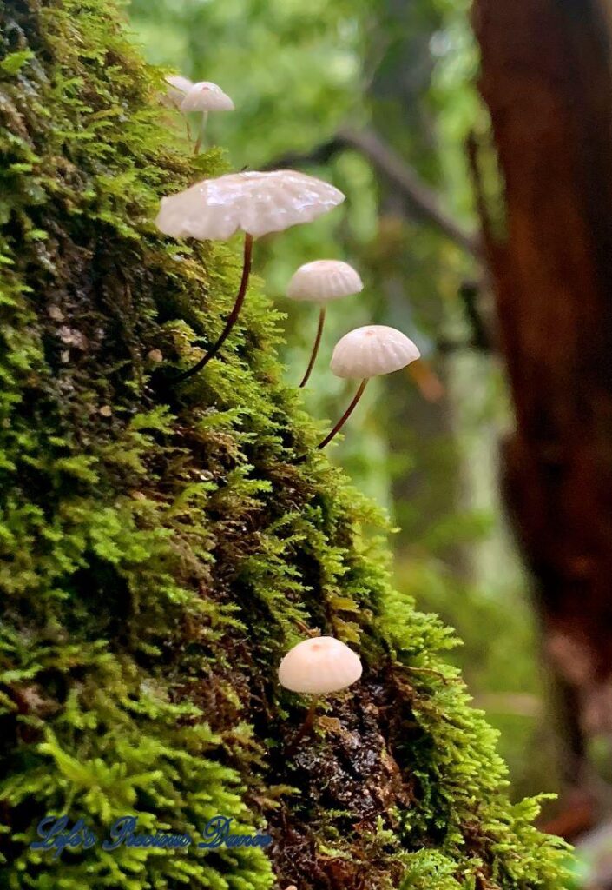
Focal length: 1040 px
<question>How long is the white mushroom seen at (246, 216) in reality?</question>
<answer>Approximately 2.1 cm</answer>
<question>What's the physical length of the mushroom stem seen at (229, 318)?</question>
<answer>Approximately 1.5 cm</answer>
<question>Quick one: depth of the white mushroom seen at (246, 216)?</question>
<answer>Approximately 9.1 cm</answer>
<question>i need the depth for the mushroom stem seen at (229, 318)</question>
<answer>Approximately 10.1 cm</answer>
